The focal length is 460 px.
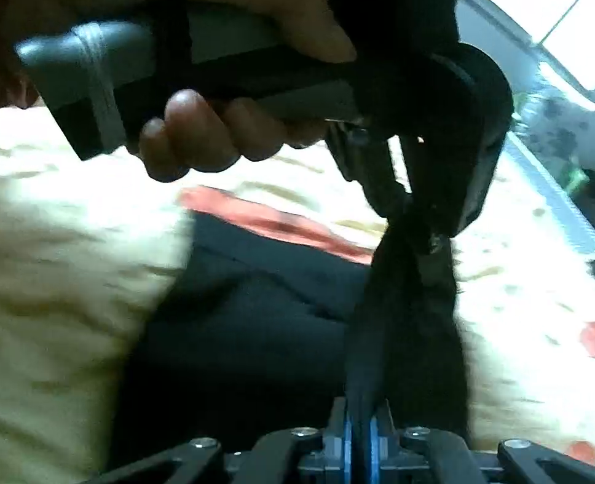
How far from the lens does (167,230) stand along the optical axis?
281 mm

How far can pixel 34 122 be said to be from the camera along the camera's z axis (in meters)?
0.291

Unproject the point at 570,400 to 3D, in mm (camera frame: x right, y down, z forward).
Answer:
(266, 151, 371)

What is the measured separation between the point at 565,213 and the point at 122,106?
1203 mm

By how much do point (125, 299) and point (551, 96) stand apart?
2.366 metres

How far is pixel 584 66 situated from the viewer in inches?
84.26

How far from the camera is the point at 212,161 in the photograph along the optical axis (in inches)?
6.37

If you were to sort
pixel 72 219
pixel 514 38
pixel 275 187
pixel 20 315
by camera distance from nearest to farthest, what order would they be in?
pixel 20 315 → pixel 72 219 → pixel 275 187 → pixel 514 38

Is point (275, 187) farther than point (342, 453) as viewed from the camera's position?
Yes

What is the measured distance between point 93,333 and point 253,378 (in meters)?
0.083

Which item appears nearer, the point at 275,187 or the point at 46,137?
the point at 46,137

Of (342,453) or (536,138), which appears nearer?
(342,453)

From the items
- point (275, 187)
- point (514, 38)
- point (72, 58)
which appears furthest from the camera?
point (514, 38)

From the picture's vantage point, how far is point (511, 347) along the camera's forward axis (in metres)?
0.386

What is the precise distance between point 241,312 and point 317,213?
155mm

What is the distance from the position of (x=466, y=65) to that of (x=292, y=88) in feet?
0.206

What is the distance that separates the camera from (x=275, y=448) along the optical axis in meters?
0.083

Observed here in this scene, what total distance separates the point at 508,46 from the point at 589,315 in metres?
1.994

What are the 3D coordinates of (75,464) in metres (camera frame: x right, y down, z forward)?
(-0.092, 0.083, 0.151)

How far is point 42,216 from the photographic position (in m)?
0.236

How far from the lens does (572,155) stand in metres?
2.089

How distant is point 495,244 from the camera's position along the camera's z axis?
549mm

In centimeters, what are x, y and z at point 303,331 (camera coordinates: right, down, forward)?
(0.3, 5.2, 26.7)
